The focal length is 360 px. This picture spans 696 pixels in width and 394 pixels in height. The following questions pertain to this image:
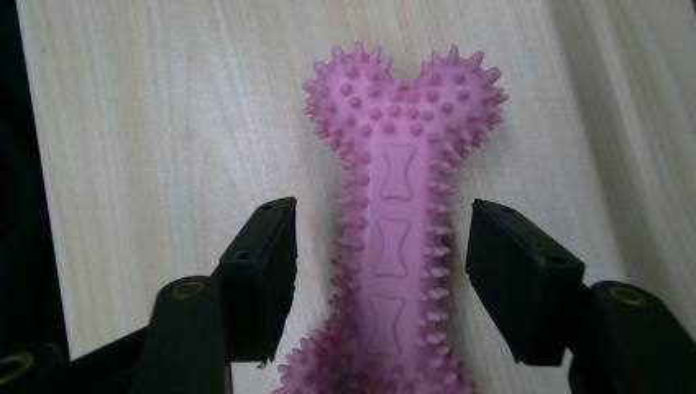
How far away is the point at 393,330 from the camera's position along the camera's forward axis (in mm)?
95

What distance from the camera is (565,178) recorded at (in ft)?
0.393

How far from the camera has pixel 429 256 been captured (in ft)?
0.321

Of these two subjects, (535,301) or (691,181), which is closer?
(535,301)

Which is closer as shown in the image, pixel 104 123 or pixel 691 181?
pixel 691 181

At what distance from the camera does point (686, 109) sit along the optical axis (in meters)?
0.117

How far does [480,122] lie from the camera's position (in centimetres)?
10.3

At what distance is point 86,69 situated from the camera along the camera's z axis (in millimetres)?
141

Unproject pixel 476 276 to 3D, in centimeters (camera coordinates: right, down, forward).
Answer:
(3.3, 2.1, 9.2)

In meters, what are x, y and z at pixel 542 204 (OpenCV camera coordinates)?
(0.066, 0.003, 0.120)

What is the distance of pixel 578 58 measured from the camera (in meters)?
0.122

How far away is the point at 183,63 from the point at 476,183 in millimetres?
119

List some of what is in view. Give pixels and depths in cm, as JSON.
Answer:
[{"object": "pink spiky bone toy", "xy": [399, 222], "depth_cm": 9.8}]

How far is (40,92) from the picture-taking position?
0.466ft

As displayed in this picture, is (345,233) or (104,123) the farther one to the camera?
(104,123)

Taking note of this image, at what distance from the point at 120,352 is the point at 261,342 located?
0.024 meters

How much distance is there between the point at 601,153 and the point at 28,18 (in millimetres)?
224

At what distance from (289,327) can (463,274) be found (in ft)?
0.207
